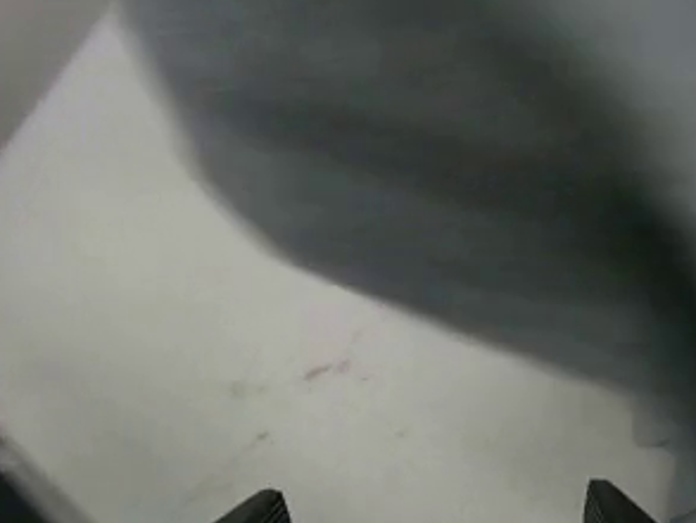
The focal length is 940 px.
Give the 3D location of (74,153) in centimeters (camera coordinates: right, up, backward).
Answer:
(-15.0, 5.8, -55.4)

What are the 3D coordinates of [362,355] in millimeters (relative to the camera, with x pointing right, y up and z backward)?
(6, -40, -401)

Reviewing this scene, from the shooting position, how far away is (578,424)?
341 millimetres

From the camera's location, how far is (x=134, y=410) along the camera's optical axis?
1.476ft

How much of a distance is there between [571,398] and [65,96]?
369mm

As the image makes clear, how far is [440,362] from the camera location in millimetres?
381

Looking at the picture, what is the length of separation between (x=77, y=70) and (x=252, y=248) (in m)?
0.20

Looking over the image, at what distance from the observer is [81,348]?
48.4 centimetres

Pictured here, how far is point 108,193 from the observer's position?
52.5 cm

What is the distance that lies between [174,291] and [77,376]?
0.07 m

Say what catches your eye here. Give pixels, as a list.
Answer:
- grey fabric [652, 167]

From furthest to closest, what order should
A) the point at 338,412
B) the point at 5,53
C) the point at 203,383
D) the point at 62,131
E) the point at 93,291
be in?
the point at 5,53 → the point at 62,131 → the point at 93,291 → the point at 203,383 → the point at 338,412

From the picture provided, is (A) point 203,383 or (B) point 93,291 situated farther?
(B) point 93,291

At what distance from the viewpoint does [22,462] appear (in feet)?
1.54

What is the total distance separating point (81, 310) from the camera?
496 mm

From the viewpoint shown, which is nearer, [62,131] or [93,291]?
[93,291]

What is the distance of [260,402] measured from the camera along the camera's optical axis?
1.364 feet

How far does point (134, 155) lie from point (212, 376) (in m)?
0.15
